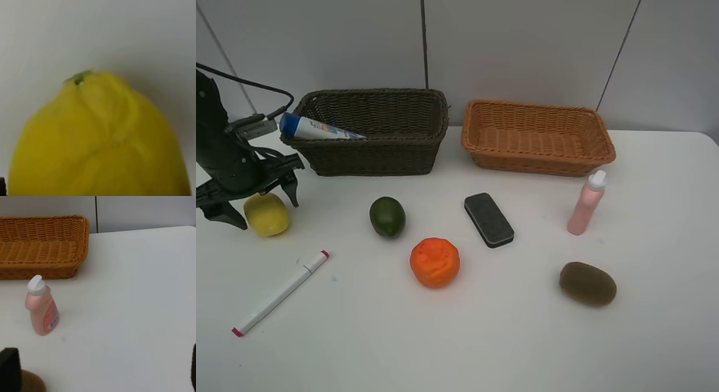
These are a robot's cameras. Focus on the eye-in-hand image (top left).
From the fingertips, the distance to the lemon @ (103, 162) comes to 0.04 m.
